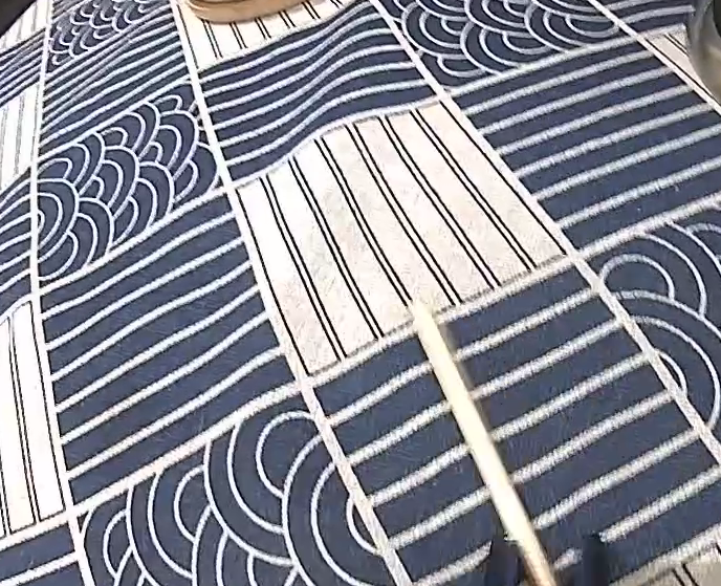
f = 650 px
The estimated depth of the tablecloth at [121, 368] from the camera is 17.0 centimetres.
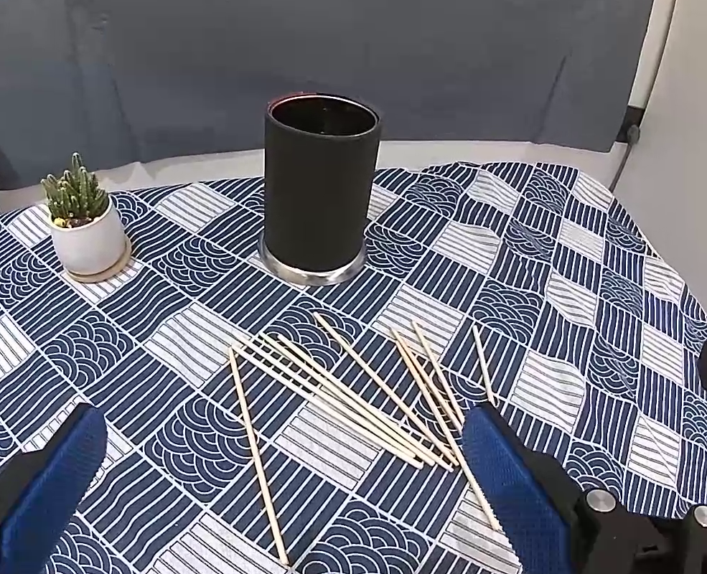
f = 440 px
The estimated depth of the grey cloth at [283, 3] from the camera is 46.7 centimetres.
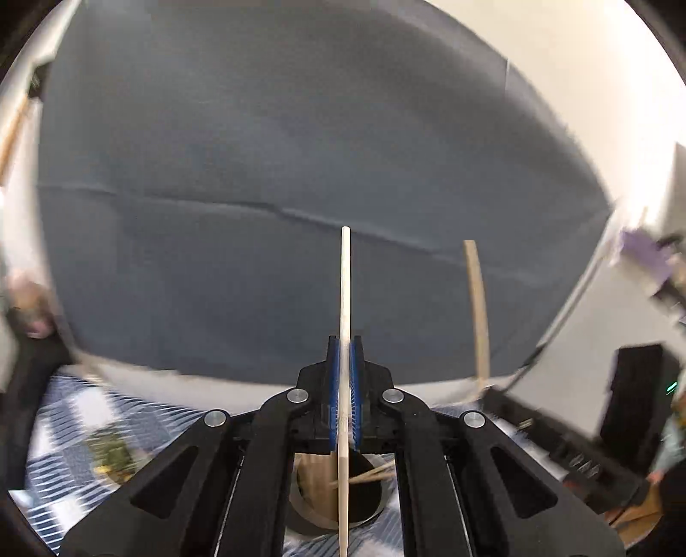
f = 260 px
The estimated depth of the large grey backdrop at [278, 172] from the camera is 24.0 centimetres.
